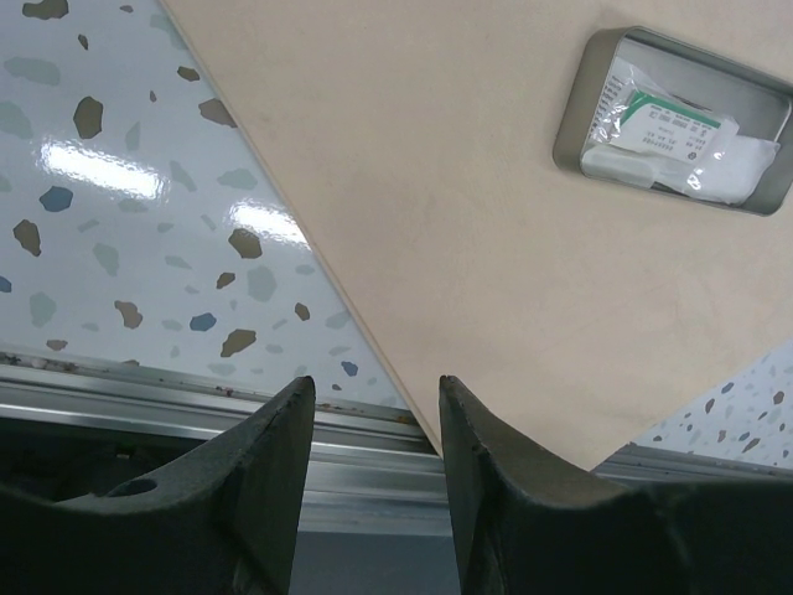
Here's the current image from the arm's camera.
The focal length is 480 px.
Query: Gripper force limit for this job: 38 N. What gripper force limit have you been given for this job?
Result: My gripper force limit is 38 N.
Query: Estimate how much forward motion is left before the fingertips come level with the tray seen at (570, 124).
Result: about 208 mm
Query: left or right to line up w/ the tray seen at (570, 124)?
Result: right
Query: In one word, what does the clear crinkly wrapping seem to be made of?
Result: Plastic
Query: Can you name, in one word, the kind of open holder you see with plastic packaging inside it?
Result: Tin
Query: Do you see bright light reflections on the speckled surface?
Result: Yes, there are bright reflections.
